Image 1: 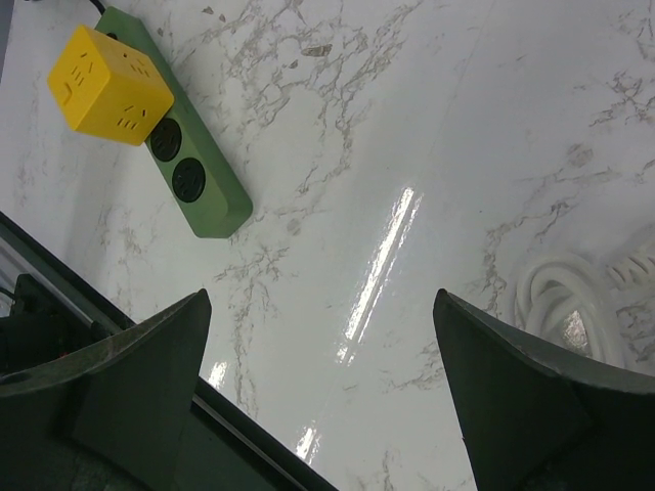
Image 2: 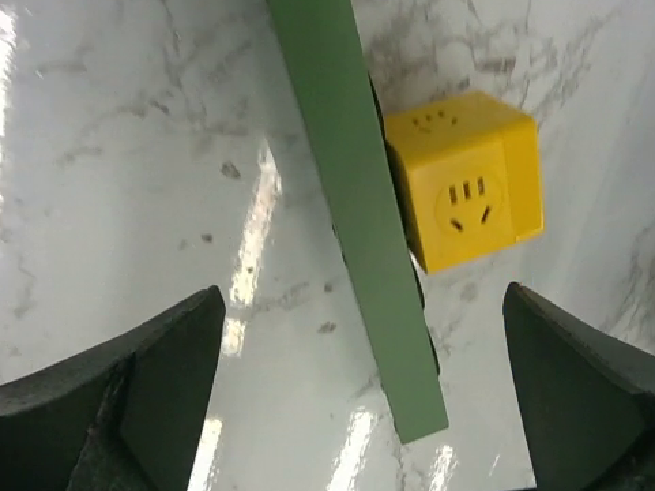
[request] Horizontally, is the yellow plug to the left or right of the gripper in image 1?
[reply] Left
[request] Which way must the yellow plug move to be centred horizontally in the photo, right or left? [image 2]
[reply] Left
